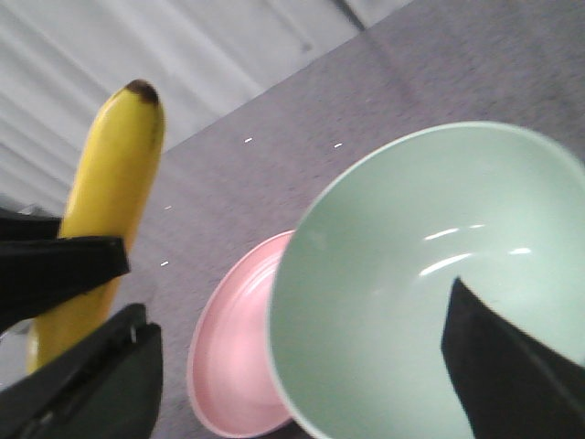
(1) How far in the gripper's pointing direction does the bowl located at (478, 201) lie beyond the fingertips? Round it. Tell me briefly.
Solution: 19cm.
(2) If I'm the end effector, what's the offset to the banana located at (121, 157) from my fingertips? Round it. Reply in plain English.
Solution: 8cm to the left, 2cm up and 11cm forward, relative to the hand.
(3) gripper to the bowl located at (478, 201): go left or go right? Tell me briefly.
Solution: Right!
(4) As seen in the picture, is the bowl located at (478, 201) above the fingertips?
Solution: Yes.
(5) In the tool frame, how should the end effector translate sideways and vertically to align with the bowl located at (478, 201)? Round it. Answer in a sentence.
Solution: In the tool frame, pointing the fingers straight at the bowl located at (478, 201) calls for a shift of 12cm to the right and 3cm down.
